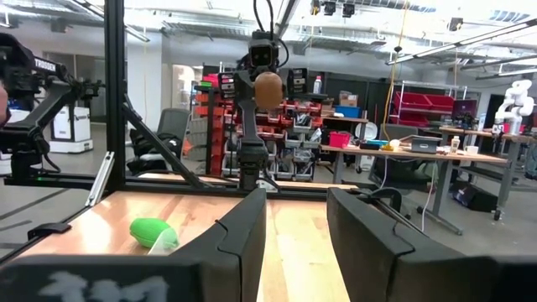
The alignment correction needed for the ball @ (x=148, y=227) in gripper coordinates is 9 in left and 9 in down.
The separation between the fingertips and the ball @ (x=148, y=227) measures 17 in.
